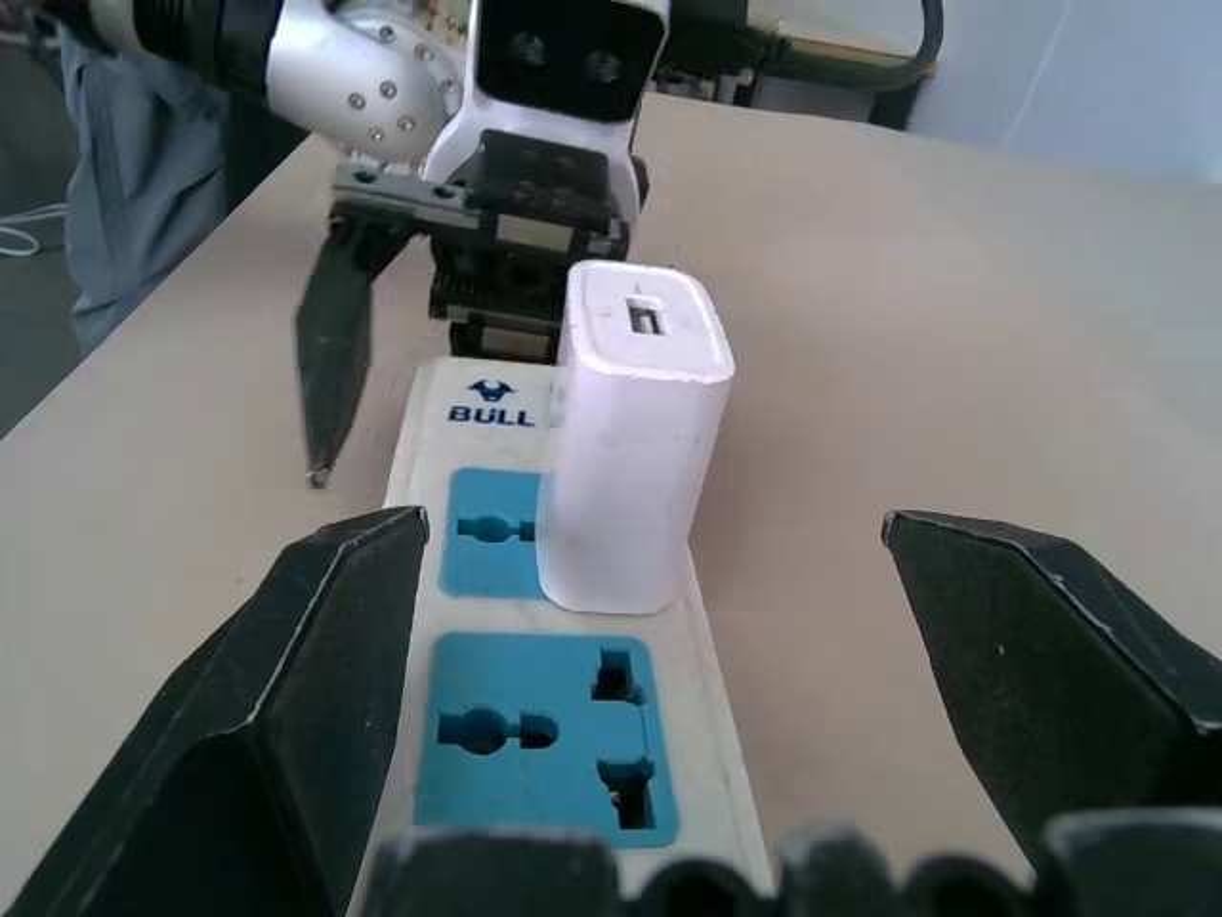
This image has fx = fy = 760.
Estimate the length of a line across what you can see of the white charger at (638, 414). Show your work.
Actual size ≈ 6.3 cm
Opposite edges: (613, 611), (658, 268)
Apparent size = √((658 - 613)² + (611 - 268)²) = 346 px
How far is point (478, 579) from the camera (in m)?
0.14
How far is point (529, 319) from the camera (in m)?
0.21
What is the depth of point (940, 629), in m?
0.09
